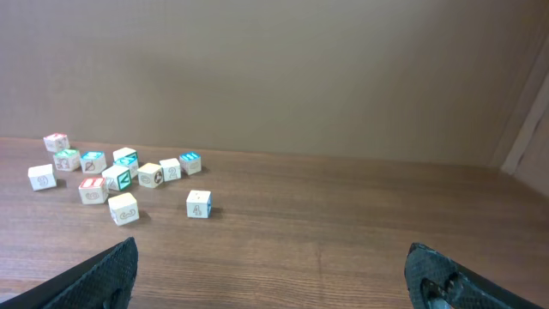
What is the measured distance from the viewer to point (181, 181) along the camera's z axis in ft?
1.640

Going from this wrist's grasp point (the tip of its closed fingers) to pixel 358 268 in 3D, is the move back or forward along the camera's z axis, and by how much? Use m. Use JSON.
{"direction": "forward", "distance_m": 0.248}

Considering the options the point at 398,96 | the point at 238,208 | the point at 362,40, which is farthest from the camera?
the point at 398,96

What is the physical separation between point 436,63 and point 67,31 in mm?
736

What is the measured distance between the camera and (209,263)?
334mm

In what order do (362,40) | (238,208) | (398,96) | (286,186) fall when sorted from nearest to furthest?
(238,208), (286,186), (362,40), (398,96)

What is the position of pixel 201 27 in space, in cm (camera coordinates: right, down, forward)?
(-13.7, -24.3, 53.6)

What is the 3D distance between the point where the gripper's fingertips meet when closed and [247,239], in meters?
0.295

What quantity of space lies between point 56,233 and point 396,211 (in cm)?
50.0

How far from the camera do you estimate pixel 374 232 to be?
0.407 metres

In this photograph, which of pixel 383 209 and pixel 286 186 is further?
pixel 286 186

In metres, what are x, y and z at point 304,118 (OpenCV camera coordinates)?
(0.072, -0.076, 0.610)

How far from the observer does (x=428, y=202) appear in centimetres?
49.2

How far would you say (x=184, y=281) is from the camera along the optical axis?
30.8 centimetres

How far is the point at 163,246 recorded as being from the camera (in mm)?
354

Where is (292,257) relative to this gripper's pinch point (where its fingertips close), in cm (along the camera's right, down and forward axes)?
(2.6, 9.7, 25.7)

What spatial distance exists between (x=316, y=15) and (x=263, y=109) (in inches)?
8.30

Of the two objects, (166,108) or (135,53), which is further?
(166,108)

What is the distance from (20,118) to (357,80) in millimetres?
745

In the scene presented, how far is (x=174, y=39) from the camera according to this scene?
1.786 feet

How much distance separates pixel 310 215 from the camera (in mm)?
434

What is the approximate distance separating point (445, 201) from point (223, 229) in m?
0.397

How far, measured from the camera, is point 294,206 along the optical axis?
0.456m

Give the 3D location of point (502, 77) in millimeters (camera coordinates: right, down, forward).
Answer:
(476, -157, 569)

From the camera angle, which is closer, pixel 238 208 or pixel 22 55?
pixel 238 208

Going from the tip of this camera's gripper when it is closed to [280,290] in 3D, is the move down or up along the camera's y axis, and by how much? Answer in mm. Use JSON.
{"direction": "down", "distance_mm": 116}

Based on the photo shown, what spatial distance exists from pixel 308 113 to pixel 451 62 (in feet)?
1.000
